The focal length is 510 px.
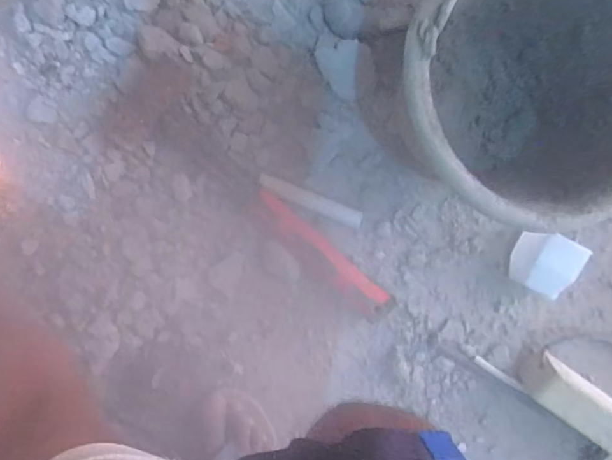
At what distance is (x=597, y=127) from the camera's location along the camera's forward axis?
51.6 cm

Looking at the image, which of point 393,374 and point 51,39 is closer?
point 51,39

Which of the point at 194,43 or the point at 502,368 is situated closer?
the point at 194,43

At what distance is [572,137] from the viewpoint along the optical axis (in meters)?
0.536

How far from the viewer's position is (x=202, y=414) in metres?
0.571

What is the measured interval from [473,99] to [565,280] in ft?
0.753

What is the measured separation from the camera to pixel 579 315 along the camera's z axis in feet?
2.100

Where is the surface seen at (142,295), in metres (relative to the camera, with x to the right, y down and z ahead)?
(-0.181, 0.072, 0.553)

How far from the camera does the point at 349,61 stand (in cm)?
56.7

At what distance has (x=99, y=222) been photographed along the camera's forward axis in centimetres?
54.7

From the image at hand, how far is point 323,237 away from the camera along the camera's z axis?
580 mm

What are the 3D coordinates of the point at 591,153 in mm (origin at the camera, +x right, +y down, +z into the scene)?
(274, -75, 510)

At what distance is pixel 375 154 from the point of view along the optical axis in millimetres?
591

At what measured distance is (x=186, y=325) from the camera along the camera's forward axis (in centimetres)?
57.8

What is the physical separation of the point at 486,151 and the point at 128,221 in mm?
419

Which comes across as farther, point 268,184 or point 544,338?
point 544,338

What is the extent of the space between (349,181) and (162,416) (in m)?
0.338

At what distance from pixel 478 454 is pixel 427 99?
0.438m

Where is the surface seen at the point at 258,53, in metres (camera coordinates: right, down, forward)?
(-0.054, -0.200, 0.566)

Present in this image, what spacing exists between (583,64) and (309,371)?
44.0cm

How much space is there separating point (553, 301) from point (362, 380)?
9.54 inches
